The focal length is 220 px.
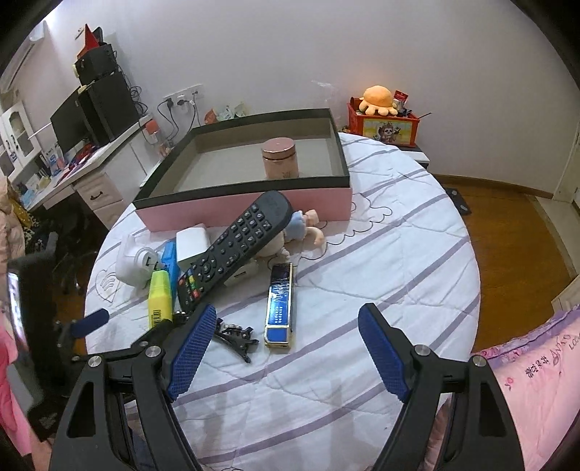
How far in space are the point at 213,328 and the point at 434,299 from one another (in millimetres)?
189

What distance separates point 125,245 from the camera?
213 mm

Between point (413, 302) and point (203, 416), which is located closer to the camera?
point (203, 416)

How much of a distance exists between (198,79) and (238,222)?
1197mm

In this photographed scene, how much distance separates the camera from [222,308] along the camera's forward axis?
205 mm

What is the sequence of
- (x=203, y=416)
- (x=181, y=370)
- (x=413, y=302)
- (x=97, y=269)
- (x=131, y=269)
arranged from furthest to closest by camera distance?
(x=97, y=269) > (x=131, y=269) > (x=413, y=302) > (x=203, y=416) > (x=181, y=370)

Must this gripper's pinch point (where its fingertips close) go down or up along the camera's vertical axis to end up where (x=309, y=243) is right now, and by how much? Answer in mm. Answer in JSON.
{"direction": "up", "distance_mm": 42}

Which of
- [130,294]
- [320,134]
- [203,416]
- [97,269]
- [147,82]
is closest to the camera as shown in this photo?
[203,416]

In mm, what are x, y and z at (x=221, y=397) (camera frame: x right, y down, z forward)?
(-53, 123, 149)

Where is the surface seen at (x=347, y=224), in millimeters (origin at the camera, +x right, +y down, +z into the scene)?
(70, -27, 246)

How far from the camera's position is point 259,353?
173mm

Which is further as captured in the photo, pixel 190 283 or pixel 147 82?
pixel 147 82

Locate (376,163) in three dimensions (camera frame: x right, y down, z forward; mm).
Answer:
(141, -131, 310)

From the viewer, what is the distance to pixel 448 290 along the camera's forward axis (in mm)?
175

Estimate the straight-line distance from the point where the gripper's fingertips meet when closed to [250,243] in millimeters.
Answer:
77

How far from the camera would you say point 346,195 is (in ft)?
0.735

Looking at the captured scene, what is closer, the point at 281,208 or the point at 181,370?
the point at 181,370

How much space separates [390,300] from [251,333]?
128 millimetres

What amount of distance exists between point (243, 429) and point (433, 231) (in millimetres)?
276

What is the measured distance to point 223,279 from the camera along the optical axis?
0.197 m

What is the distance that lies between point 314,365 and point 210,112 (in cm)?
126.2

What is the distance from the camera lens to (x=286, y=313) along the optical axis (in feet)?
0.592

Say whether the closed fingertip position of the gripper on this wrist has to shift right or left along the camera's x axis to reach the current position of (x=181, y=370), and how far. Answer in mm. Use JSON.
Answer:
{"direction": "left", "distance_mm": 41}

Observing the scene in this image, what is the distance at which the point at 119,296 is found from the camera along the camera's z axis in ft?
0.741

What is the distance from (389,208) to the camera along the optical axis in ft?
0.826

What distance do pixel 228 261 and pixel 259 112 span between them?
3.767 ft

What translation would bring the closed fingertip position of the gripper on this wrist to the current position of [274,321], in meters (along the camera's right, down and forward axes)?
(-0.010, 0.024, 0.048)
